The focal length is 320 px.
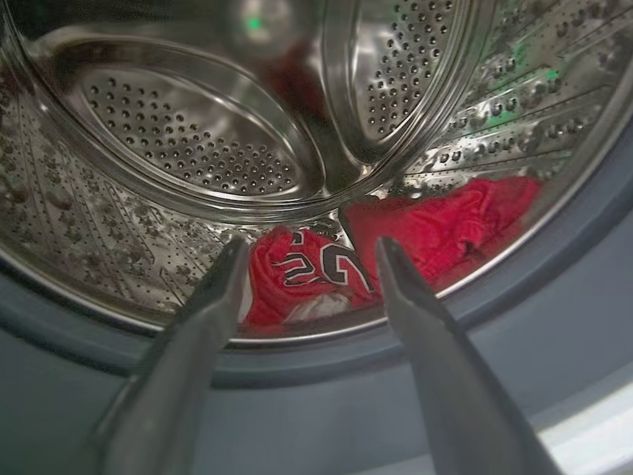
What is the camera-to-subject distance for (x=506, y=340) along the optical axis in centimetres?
18.5

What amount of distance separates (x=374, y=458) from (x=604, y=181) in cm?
19.4

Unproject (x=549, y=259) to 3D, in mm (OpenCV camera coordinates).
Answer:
(140, 13, 193)

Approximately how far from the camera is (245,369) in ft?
0.638

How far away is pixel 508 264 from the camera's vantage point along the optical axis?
215mm

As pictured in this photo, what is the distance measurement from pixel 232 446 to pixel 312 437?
0.130 ft

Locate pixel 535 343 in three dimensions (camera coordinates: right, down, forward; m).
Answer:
(0.118, 0.057, 0.173)

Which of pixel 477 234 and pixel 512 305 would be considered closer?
pixel 512 305

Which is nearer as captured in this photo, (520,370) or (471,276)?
(520,370)

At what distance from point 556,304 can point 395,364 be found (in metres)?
0.097

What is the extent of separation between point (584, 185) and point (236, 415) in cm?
23.6

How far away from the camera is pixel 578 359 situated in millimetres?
156

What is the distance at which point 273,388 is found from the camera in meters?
0.187

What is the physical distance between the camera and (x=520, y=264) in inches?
8.19

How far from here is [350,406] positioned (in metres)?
0.182

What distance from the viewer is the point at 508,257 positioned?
21.8cm

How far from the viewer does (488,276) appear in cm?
22.2

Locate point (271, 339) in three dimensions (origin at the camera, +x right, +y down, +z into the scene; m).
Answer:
(-0.030, 0.069, 0.222)

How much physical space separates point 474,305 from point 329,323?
10.0cm

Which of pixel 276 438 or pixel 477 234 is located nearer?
pixel 276 438

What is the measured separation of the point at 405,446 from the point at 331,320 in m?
0.097
